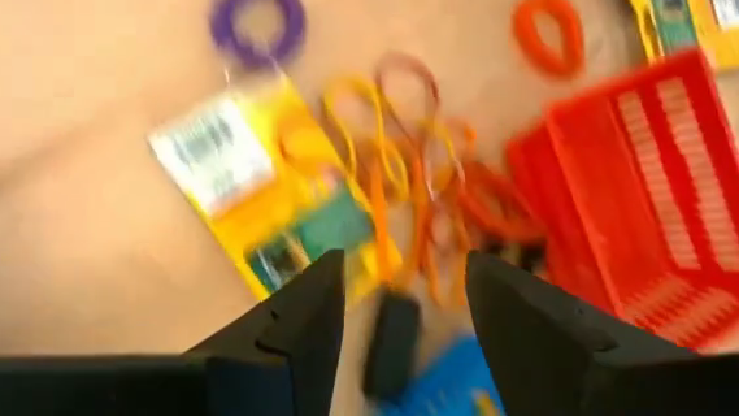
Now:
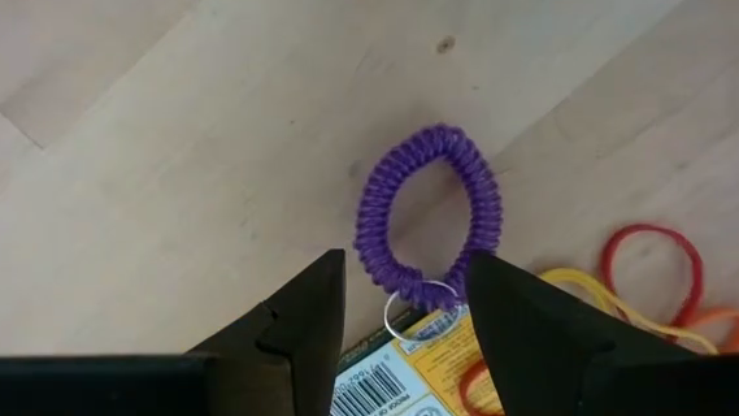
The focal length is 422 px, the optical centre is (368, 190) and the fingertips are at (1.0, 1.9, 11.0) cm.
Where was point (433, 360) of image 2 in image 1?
[258, 108]
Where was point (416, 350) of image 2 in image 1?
[245, 99]
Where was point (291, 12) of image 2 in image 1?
out of view
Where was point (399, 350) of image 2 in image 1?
[233, 98]
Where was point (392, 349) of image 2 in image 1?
[229, 98]
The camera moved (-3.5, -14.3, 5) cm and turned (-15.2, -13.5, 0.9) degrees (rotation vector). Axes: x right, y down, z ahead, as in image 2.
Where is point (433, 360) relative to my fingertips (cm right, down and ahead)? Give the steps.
Same point in image 1: (258, 108)
Lens distortion: small
Without the rotation = (258, 108) rotated by (15.2, 13.5, -0.9) degrees = (353, -12)
Shift in y = -12 - 360 = -372 px
Pixels from centre = -12 - 190 = -202 px
Depth = (focal length × move down - pixels from centre × move ahead) / shift = (422 × (-14.3) - (-202) × 5) / (-372) = (-6034.6 - (-1010)) / (-372) = -5024.6 / (-372) = 13.5 cm
Right of the camera = (x - centre x) × depth / focal length = (433 - 368) × 13.5 / 422 = 2.1 cm
Down from the camera = (y - centre y) × depth / focal length = (360 - 190) × 13.5 / 422 = 5.4 cm
From the fingertips = (right, down, depth) - fingertips = (2.1, 5.4, 13.5) - (1.0, 1.9, 11.0) = (1.1, 3.5, 2.5) cm
Would closing now pinch that exact spot? no
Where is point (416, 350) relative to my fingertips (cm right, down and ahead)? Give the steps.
Same point in image 1: (245, 99)
Lens distortion: small
Without the rotation = (245, 99) rotated by (15.2, 13.5, -0.9) degrees = (339, -21)
Shift in y = -21 - 350 = -371 px
Pixels from centre = -21 - 190 = -211 px
Depth = (focal length × move down - pixels from centre × move ahead) / shift = (422 × (-14.3) - (-211) × 5) / (-371) = (-6034.6 - (-1055)) / (-371) = -4979.6 / (-371) = 13.4 cm
Right of the camera = (x - centre x) × depth / focal length = (416 - 368) × 13.4 / 422 = 1.5 cm
Down from the camera = (y - centre y) × depth / focal length = (350 - 190) × 13.4 / 422 = 5.1 cm
From the fingertips = (right, down, depth) - fingertips = (1.5, 5.1, 13.4) - (1.0, 1.9, 11.0) = (0.5, 3.2, 2.4) cm
Would closing now pinch that exact spot? no
